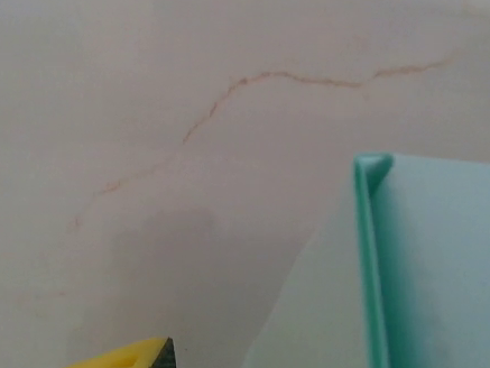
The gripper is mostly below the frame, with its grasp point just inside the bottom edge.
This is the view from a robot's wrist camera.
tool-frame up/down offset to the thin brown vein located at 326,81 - 4.4 centimetres up
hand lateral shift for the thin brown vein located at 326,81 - 2.3 centimetres to the right
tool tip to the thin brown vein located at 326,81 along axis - 7.1 centimetres
